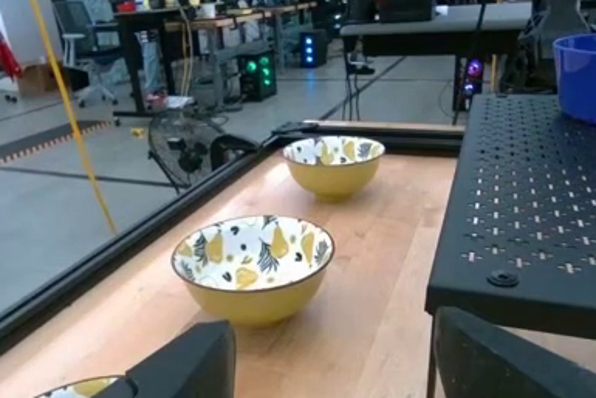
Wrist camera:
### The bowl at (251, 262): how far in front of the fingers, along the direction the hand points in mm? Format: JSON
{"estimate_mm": 305}

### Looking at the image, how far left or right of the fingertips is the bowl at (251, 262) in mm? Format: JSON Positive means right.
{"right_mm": -40}

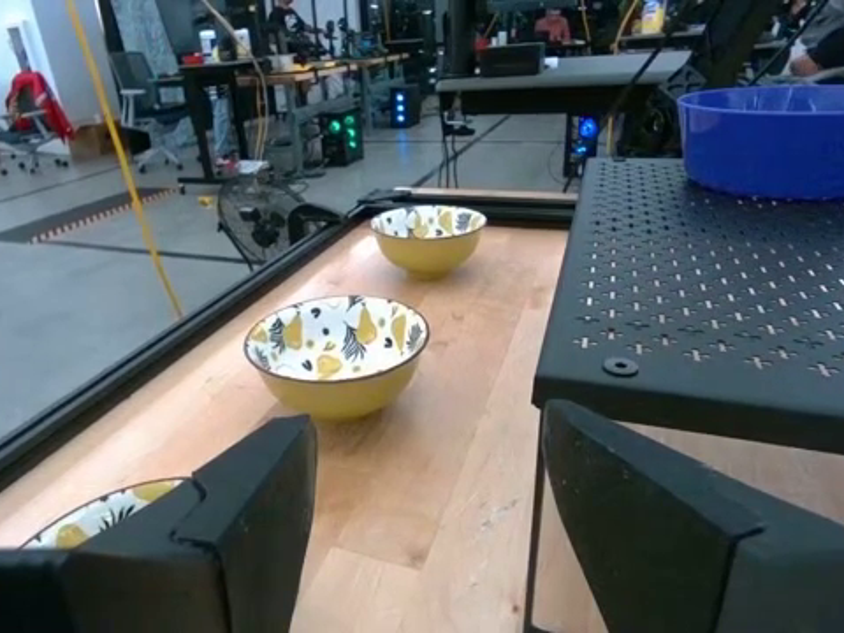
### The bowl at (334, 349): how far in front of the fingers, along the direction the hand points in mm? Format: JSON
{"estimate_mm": 305}

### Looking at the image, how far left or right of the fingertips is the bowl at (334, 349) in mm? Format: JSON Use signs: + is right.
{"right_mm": -39}

